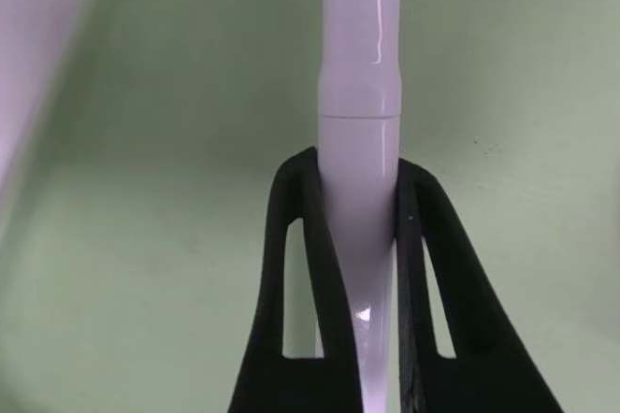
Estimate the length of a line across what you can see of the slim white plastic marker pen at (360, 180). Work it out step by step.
Actual span ≈ 1.4 cm
Endpoints: (322, 180), (395, 181)
Apparent span = √((395 - 322)² + (181 - 180)²) = 73 px
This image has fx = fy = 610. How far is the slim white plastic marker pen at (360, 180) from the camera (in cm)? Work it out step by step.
Distance from the camera = focal length · actual span / apparent span = 610 · 1.4 / 73 = 11.7 cm
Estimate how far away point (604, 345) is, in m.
0.165
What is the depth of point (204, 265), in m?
0.153
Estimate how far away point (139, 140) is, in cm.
14.3
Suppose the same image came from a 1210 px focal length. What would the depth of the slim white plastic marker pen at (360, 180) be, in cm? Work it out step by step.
Distance from the camera = focal length · actual span / apparent span = 1210 · 1.4 / 73 = 23.2 cm
